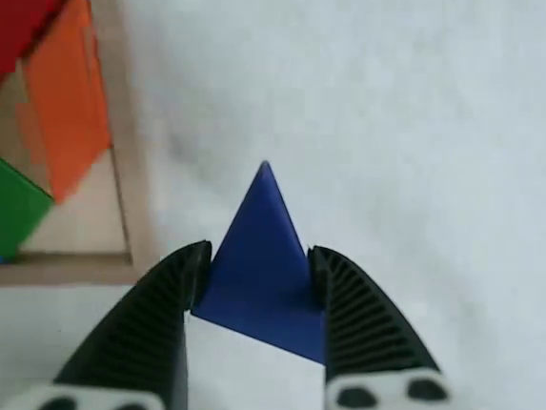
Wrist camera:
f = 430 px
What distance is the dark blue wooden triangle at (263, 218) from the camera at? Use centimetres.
11.7 centimetres.
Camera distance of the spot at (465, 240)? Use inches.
7.4 inches.
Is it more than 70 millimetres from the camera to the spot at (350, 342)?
Yes.
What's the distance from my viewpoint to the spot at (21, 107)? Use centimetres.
16.6 centimetres.
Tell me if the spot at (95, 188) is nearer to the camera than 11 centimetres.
No.
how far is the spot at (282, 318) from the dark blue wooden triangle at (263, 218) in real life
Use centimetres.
3.2 centimetres.
